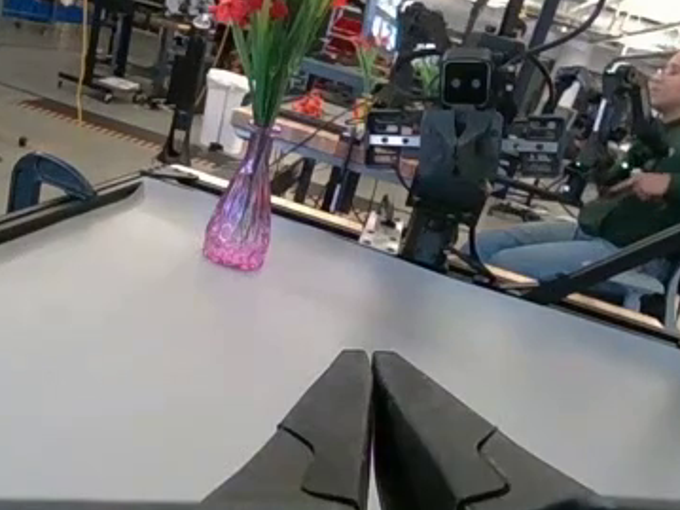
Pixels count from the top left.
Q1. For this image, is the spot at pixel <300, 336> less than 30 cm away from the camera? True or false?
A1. False

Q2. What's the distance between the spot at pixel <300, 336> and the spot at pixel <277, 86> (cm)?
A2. Between the spot at pixel <300, 336> and the spot at pixel <277, 86>, the distance is 22.1 cm.

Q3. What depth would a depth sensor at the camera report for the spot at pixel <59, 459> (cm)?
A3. The distance from the camera to the spot at pixel <59, 459> is 30.1 cm.

